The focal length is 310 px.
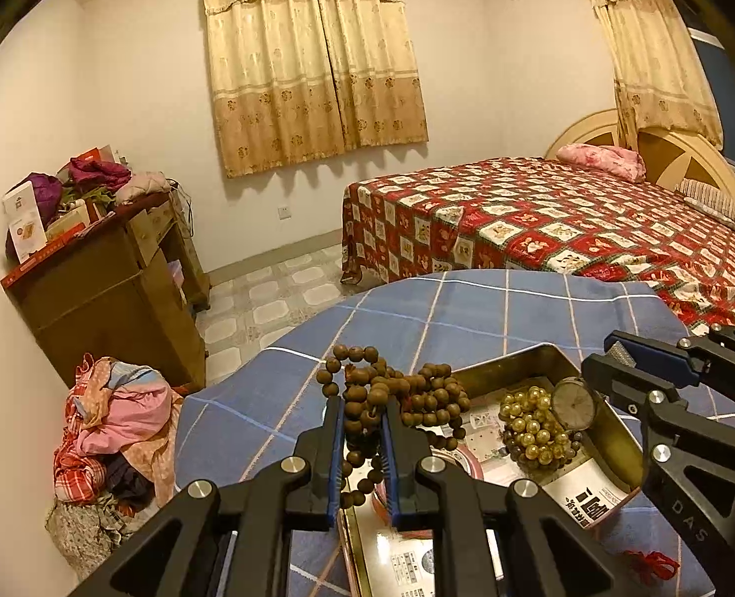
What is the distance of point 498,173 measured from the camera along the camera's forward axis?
1.221 metres

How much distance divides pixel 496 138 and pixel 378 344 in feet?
9.446

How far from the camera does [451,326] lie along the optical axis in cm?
33.1

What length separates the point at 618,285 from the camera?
0.314m

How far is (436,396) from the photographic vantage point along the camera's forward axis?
0.134 meters

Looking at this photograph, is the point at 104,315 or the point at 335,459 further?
the point at 104,315

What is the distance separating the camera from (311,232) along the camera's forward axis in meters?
2.207

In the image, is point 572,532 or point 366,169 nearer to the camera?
point 572,532

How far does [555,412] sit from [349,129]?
2.143 meters

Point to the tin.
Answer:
(619,430)

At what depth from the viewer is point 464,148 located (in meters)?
2.353

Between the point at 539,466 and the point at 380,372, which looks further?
the point at 539,466

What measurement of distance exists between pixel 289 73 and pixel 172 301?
159.5cm

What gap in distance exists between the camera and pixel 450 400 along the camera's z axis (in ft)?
0.451

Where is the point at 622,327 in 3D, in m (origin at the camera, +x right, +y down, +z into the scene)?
(0.308, 0.026, 0.273)

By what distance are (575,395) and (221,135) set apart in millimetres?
2069

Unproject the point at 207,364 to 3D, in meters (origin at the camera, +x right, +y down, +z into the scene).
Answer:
(-0.743, 0.295, 1.263)

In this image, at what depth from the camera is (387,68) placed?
1.758m
